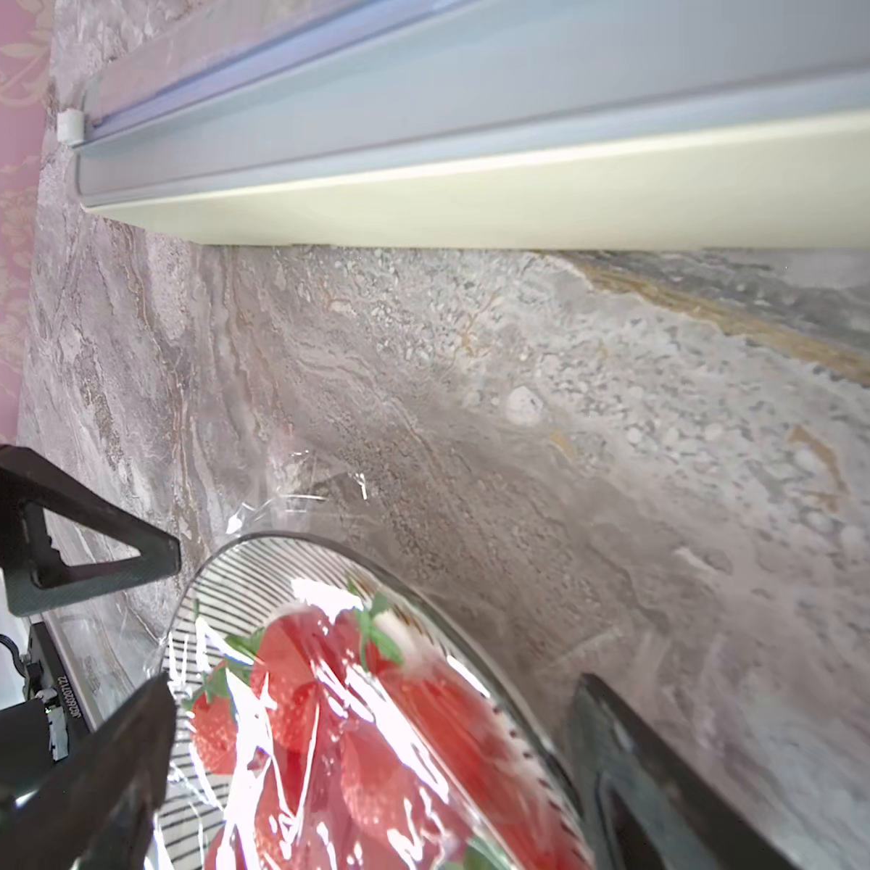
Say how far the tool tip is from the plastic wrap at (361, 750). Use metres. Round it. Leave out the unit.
0.05
